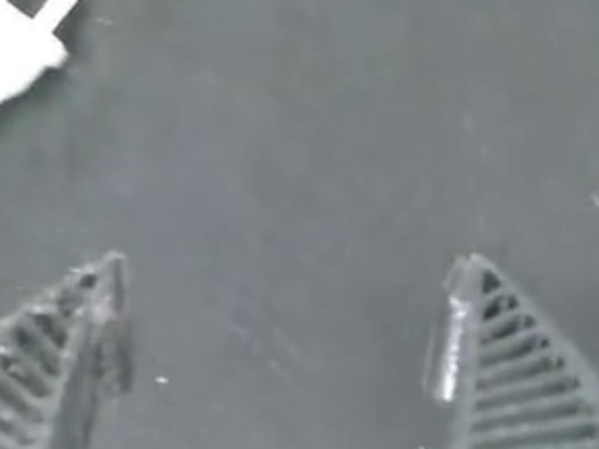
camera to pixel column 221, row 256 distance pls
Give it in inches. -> Its depth is about 8.4 inches.
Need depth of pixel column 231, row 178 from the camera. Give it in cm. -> I'd estimate 21.5 centimeters.
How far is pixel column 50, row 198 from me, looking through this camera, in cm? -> Approximately 20.7 centimeters.
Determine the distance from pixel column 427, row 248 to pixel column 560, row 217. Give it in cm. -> I get 3.3 centimeters.
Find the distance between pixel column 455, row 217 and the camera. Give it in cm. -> It's 22.3 centimeters away.
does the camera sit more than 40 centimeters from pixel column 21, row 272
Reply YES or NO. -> NO
